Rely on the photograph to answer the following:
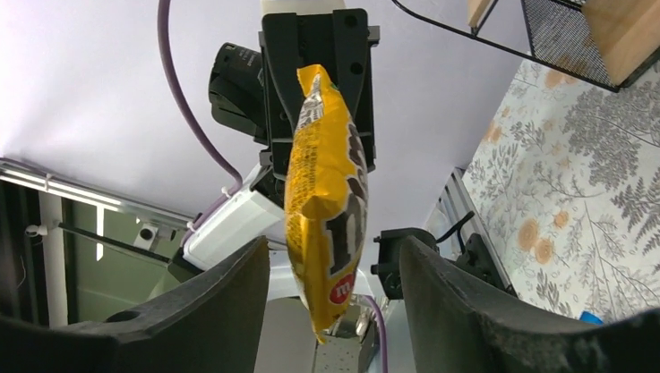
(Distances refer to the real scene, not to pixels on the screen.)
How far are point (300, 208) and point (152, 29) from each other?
0.709 meters

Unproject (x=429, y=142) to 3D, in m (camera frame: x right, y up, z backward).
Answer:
(0.190, 0.083, -0.737)

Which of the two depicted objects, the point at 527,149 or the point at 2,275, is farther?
the point at 2,275

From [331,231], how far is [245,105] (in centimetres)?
24.3

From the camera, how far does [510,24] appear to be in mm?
622

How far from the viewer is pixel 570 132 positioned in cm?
43.0

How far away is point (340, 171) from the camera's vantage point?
0.129m

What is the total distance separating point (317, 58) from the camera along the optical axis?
24.6 cm

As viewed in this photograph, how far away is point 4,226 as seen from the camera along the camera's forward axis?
7.786 feet

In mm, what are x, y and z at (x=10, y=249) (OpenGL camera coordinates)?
(-2048, -402, -2475)

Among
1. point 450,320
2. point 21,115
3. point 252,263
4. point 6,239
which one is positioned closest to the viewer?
point 450,320

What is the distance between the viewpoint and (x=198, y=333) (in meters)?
0.075

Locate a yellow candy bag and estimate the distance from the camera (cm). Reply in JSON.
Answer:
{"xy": [324, 192], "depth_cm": 11.9}

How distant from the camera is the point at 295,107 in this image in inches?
8.43

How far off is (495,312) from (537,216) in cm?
42.8

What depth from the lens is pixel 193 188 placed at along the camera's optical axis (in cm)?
84.1

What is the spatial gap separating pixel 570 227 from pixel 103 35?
0.792m

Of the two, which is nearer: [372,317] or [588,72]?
[588,72]
